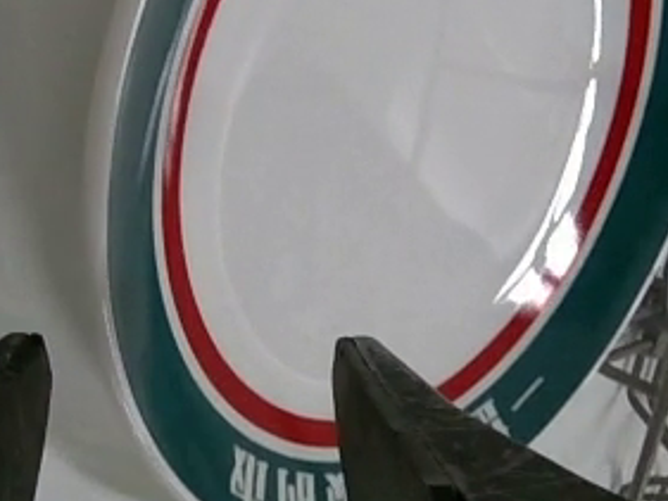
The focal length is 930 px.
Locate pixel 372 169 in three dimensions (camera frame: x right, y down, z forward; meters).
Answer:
(0.008, -0.019, 0.217)

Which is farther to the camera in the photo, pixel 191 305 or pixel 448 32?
pixel 448 32

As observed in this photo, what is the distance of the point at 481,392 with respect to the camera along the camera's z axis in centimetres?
26.5

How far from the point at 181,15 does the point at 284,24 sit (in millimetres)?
35

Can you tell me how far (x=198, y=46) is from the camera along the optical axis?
168mm

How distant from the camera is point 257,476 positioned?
0.667 feet

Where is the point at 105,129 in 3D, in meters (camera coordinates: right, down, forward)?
(-0.040, -0.021, 0.159)

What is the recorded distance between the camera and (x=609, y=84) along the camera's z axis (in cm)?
26.7

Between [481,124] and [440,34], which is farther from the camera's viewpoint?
[481,124]

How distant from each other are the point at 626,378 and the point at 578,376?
0.267 feet

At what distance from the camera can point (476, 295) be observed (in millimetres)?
264

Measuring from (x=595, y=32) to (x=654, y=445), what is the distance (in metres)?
0.192

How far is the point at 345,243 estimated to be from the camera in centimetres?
22.0

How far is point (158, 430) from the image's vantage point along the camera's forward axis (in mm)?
171

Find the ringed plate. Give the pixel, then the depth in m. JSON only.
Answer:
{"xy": [407, 96], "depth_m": 0.217}

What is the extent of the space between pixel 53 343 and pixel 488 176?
12.6 centimetres

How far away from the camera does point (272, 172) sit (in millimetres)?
196

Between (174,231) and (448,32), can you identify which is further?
(448,32)
